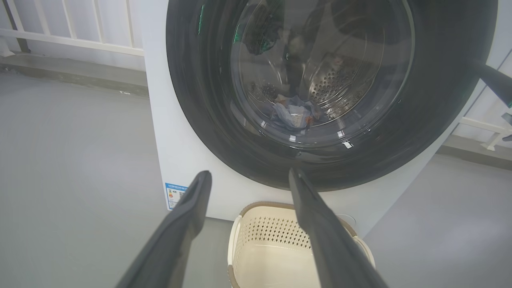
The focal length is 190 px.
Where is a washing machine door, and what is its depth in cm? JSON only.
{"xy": [192, 80], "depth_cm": 32.2}
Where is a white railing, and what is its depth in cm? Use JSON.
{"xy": [72, 32], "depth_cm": 99.9}
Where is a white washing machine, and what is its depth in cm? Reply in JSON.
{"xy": [159, 119], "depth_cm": 40.2}
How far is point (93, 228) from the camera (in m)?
0.51
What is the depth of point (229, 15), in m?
0.28
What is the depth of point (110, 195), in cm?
59.9
